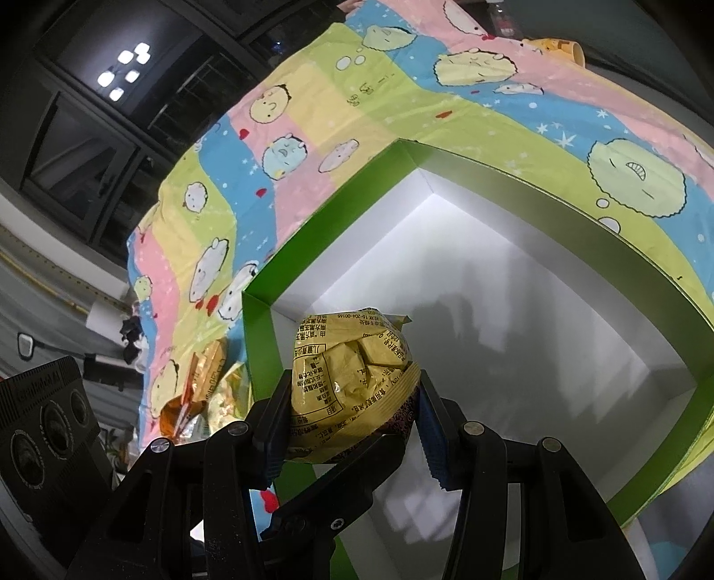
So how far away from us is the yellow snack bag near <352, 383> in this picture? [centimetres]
approx. 9.5 cm
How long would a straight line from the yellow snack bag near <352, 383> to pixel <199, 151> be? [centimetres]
approx. 71.8 cm
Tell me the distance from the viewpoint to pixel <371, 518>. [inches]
approx. 5.7 in
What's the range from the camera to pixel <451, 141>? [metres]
approx. 0.274 m
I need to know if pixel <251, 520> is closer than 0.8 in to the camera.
no
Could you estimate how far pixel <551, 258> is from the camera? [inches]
approx. 5.5 in
